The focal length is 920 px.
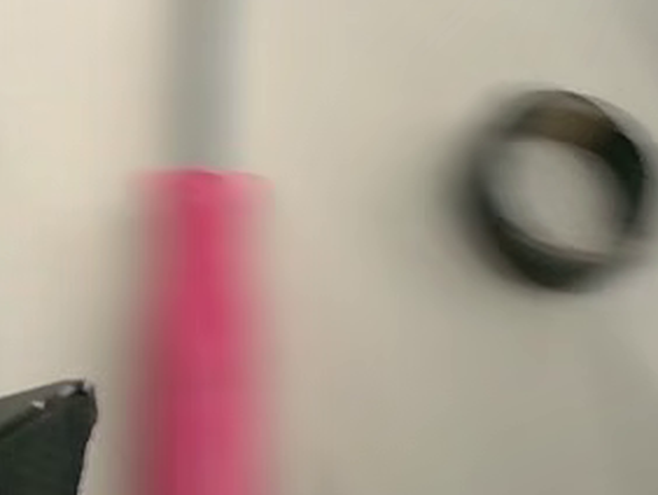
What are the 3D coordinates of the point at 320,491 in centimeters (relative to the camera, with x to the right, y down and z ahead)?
(-0.2, 4.1, 15.2)

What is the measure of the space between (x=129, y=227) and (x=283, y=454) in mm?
48

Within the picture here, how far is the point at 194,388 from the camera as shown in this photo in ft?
0.482

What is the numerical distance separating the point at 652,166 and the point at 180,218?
0.095 meters

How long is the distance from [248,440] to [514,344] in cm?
5.3

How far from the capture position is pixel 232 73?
181mm

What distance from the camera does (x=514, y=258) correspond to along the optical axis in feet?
0.567

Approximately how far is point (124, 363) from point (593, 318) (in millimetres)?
88

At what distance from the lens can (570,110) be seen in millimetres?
184

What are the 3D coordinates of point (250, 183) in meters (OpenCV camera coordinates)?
(-0.015, -0.012, 0.172)

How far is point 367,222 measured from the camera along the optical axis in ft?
0.570

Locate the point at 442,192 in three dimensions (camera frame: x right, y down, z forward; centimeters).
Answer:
(2.2, -1.0, 18.0)

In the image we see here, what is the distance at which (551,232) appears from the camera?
0.180 metres

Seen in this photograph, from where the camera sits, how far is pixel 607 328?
0.572ft

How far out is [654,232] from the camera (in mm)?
185

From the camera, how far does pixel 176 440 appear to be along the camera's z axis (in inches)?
5.68
